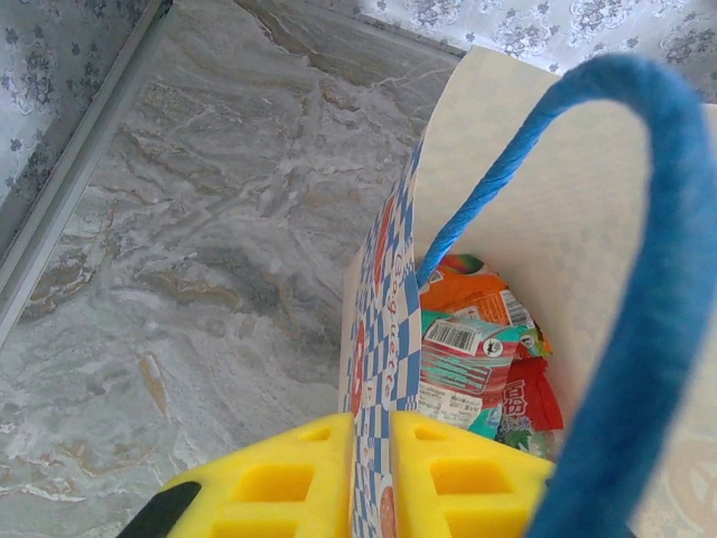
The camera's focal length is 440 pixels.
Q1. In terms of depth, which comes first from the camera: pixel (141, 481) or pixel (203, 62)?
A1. pixel (141, 481)

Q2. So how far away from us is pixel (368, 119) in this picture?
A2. 0.483 meters

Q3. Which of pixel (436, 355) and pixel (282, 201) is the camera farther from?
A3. pixel (282, 201)

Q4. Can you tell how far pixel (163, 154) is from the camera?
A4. 0.416 meters

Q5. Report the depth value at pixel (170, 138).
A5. 0.423 meters

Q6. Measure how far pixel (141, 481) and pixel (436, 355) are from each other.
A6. 0.240 meters

